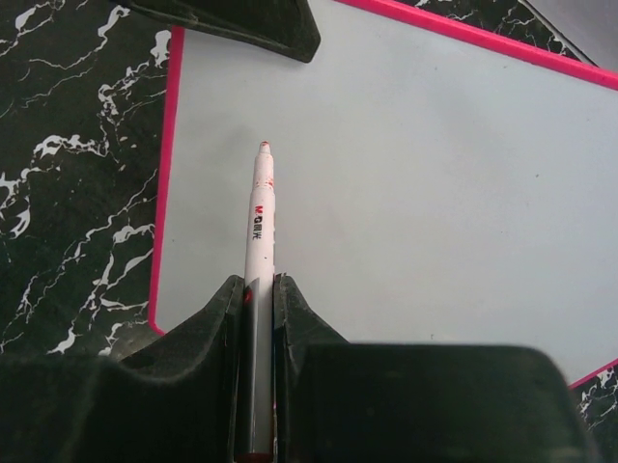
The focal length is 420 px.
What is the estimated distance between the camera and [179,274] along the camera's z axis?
0.286 metres

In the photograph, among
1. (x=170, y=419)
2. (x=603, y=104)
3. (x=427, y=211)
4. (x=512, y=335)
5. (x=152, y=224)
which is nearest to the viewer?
(x=170, y=419)

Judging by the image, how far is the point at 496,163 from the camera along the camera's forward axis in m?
0.234

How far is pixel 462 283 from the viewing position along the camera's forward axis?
31.1 cm

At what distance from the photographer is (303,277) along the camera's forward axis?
0.966ft

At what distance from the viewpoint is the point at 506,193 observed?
0.822 feet

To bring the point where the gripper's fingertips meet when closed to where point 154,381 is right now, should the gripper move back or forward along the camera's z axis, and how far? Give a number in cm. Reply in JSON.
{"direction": "back", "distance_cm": 10.6}

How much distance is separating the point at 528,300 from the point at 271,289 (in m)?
0.266

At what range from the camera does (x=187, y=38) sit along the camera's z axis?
0.590ft

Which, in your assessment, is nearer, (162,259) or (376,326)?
(162,259)

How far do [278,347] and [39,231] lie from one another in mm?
352

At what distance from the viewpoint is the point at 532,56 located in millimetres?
191

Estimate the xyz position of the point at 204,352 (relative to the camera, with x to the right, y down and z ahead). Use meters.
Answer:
(-0.020, 0.023, 0.079)

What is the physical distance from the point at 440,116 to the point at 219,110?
0.358ft

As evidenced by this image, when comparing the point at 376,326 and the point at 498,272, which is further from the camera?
the point at 376,326

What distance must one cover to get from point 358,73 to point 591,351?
351mm

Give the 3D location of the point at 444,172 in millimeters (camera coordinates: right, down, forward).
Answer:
(74, -33, 237)

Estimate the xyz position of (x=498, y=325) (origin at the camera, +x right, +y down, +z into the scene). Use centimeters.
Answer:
(15.6, 7.8, 35.4)

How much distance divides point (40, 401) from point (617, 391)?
633 mm

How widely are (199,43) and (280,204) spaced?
99 mm

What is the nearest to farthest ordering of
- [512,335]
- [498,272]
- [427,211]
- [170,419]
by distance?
1. [170,419]
2. [427,211]
3. [498,272]
4. [512,335]

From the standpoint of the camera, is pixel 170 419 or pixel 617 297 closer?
pixel 170 419

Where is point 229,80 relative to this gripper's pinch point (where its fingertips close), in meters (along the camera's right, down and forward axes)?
(-0.019, -0.090, 0.045)

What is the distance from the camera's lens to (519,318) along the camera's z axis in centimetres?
34.7

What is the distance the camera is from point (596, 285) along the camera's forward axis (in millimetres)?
319

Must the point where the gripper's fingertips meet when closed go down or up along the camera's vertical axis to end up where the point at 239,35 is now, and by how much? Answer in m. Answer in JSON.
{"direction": "up", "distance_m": 0.099}

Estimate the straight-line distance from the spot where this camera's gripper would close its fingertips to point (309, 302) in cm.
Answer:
17.2
